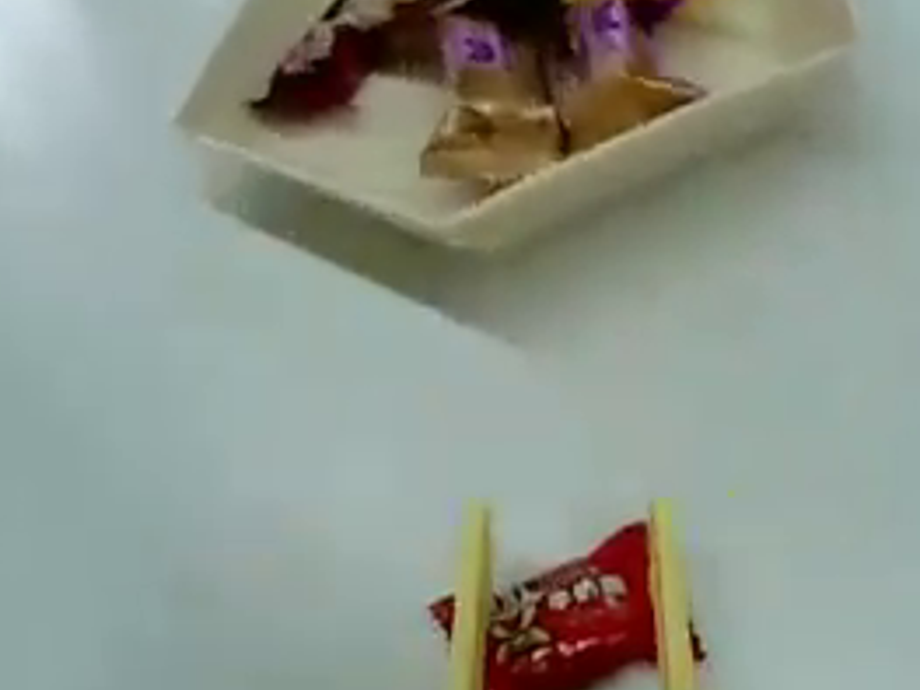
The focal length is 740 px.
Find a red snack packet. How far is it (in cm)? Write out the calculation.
Pixel: (571, 628)
Edges: (534, 577), (590, 686)
Size in pixels = sqrt((590 - 534)^2 + (686 - 577)^2) = 123 px
Actual size: about 2.3 cm
Depth = focal length * actual size / size in pixels = 740 * 2.3 / 123 = 13.8 cm
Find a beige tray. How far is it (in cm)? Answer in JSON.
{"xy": [757, 43], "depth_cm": 19.9}
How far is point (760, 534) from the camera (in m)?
0.139
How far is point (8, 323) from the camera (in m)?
0.211
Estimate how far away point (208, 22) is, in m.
0.285
